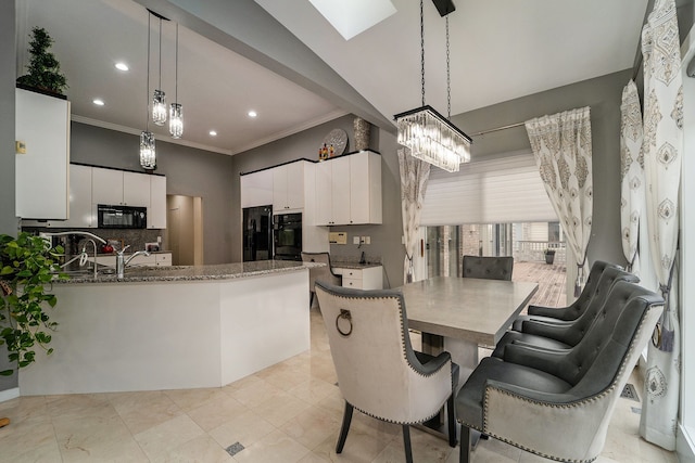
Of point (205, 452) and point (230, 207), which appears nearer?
point (205, 452)

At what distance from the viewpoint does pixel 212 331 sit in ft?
7.40

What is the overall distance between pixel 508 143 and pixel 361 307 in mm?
2939

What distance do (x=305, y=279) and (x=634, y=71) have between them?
11.5ft

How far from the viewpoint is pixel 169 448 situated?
160cm

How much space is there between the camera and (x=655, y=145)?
154cm

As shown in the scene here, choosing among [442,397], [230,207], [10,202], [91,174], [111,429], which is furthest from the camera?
[230,207]

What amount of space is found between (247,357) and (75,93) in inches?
167

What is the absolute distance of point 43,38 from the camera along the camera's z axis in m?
2.55

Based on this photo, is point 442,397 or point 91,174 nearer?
point 442,397

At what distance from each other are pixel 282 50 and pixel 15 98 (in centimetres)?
219

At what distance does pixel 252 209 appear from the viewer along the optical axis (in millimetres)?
5234

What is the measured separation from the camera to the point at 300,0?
7.86 feet

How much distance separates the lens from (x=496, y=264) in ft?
9.97

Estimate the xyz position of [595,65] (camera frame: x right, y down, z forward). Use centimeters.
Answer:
(226, -151, 258)

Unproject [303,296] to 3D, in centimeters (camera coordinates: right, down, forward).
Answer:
(-45, 67, 292)

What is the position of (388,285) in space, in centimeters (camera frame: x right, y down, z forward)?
(61, 81, 423)

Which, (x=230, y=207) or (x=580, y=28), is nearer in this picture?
(x=580, y=28)

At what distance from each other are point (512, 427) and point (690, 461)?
3.37 ft

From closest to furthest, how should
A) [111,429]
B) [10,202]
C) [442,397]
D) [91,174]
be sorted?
[442,397] → [111,429] → [10,202] → [91,174]

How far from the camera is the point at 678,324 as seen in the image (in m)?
1.47

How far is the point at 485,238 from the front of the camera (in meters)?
3.46

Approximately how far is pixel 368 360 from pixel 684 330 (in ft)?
5.48
